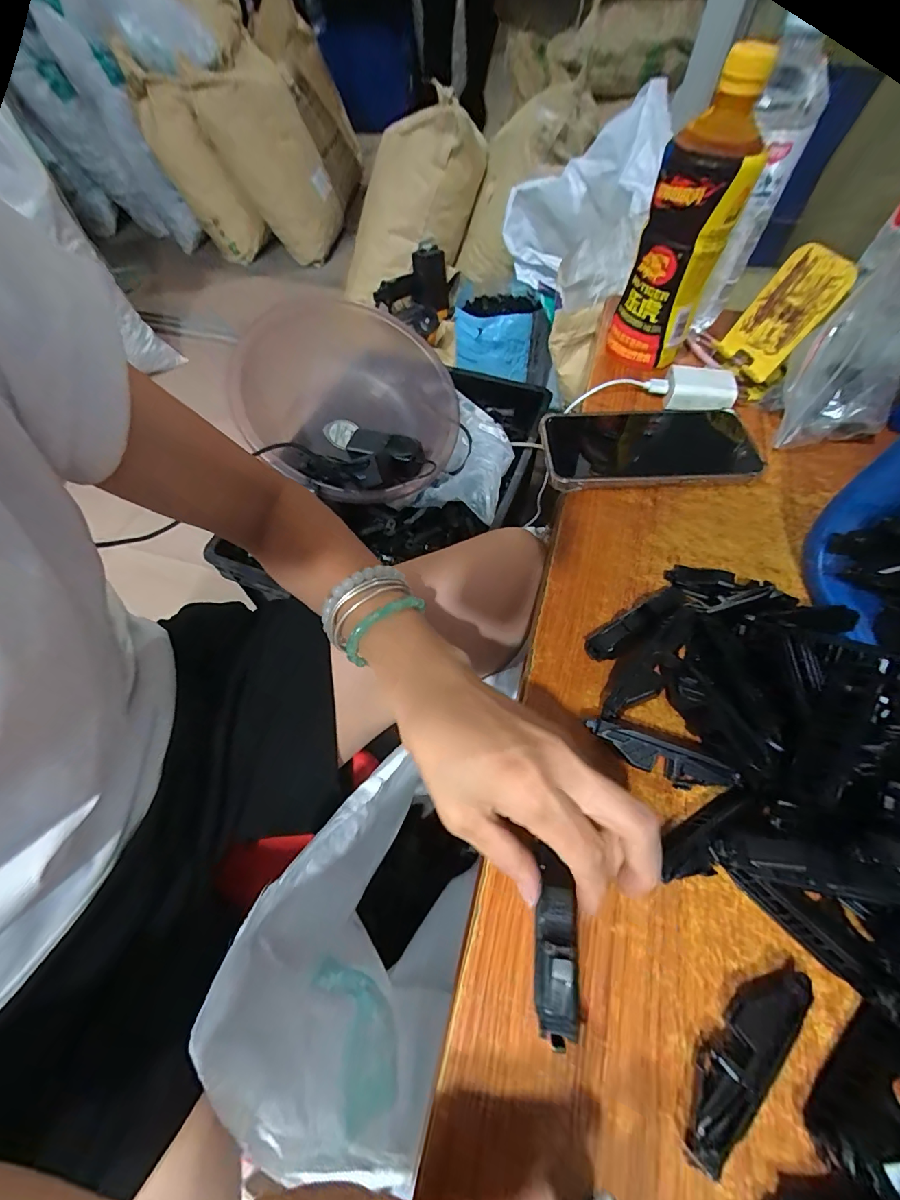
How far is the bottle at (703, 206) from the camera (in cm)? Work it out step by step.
Edge pixels: (767, 42), (622, 360)
True size: about 27.4 cm
Size in pixels = sqrt((767 - 622)^2 + (360 - 42)^2) = 349 px
Focal length: about 440 px
Depth = focal length * true size / size in pixels = 440 * 27.4 / 349 = 34.5 cm
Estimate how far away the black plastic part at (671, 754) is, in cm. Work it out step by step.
Edge pixels: (589, 719), (730, 787)
True size: about 8.4 cm
Size in pixels = sqrt((730 - 589)^2 + (787 - 719)^2) = 157 px
Depth = focal length * true size / size in pixels = 440 * 8.4 / 157 = 23.5 cm
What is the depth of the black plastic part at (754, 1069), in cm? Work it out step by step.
Edge pixels: (792, 962), (687, 1158)
True size: about 9.0 cm
Size in pixels = sqrt((792 - 687)^2 + (1158 - 962)^2) = 222 px
Depth = focal length * true size / size in pixels = 440 * 9.0 / 222 = 17.8 cm
